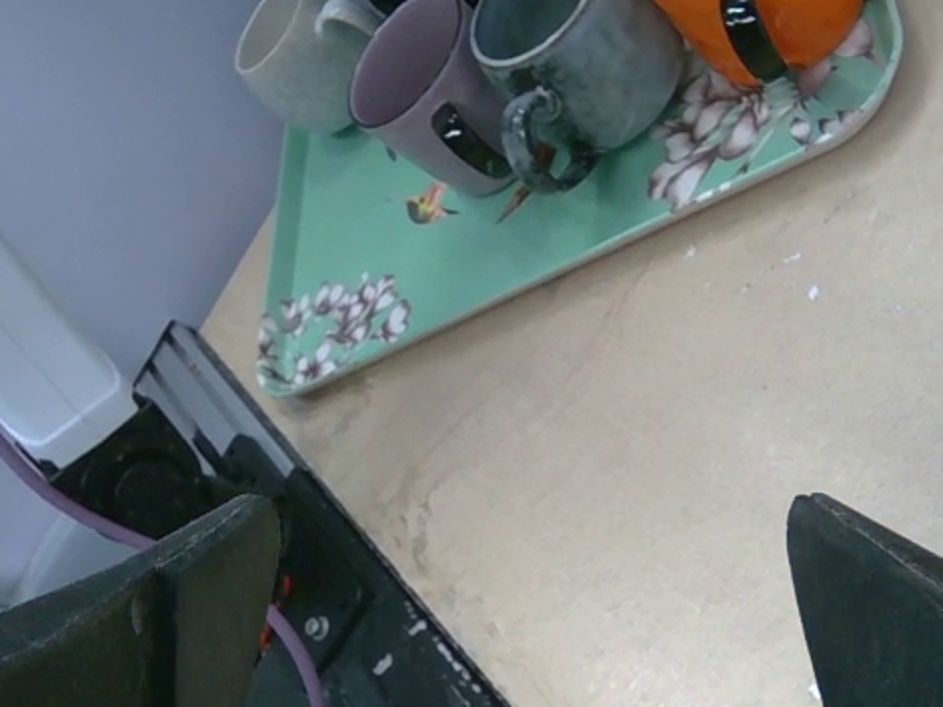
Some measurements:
Keeping the gripper fixed, to line up with it the grey mug @ [427, 103] would have to be pushed in this view to the right.
The handle @ [739, 9] is, relative to the gripper in this image, on the right.
